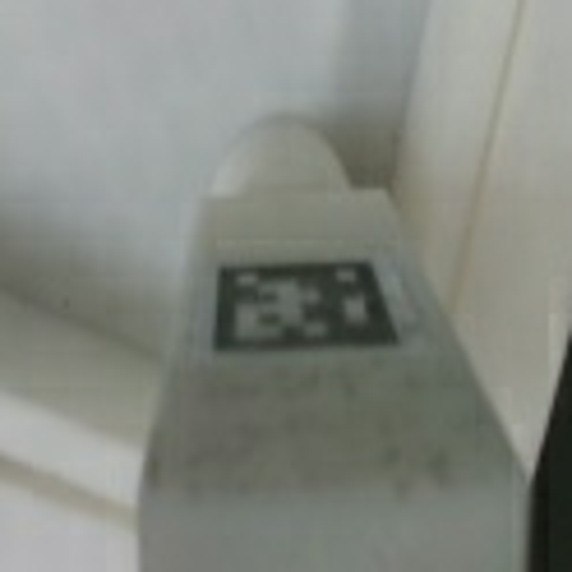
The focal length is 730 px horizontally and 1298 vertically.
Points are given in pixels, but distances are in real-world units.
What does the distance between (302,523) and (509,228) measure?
7.4 cm

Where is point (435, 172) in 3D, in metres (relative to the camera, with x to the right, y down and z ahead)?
(0.025, -0.011, 0.123)

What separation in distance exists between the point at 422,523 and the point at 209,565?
18 millimetres

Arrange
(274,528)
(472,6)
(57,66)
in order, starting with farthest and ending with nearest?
(57,66)
(472,6)
(274,528)

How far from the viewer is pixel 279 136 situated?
0.450 feet

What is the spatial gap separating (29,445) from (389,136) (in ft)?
0.247

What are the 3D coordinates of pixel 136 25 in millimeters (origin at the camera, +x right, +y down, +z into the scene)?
(-29, -28, 139)

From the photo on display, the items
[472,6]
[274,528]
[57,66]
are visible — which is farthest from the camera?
[57,66]

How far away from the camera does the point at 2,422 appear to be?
123 mm

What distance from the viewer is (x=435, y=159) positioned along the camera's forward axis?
12.4 centimetres

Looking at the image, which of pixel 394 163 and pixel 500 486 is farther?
pixel 394 163

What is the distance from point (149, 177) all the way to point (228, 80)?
0.062ft

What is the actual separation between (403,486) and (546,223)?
0.072 metres

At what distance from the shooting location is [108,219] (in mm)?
144

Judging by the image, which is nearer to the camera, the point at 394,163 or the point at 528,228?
the point at 528,228

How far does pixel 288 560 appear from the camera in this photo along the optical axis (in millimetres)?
62

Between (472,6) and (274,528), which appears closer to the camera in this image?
(274,528)

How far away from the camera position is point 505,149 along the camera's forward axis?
12.1 cm

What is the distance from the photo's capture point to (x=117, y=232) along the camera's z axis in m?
0.145

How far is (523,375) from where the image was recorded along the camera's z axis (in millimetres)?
128

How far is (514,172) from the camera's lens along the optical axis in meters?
0.122

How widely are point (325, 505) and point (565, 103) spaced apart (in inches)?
3.04

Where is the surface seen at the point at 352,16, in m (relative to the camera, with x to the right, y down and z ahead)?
(0.013, -0.029, 0.141)
